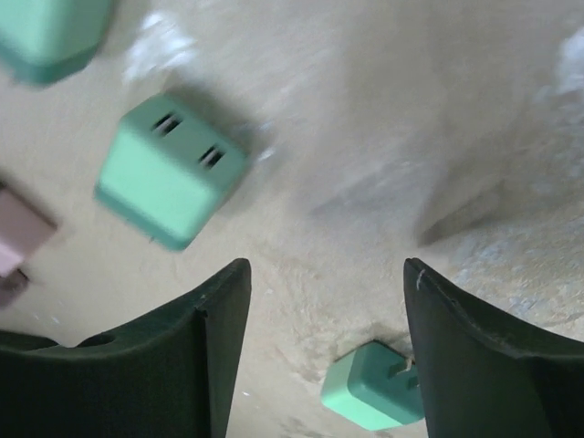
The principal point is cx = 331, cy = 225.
Using camera axes x right, y up, z backward, what displacement in cm would take the gripper's fingertips to the green plug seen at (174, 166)?
(-4.9, 3.4, 2.2)
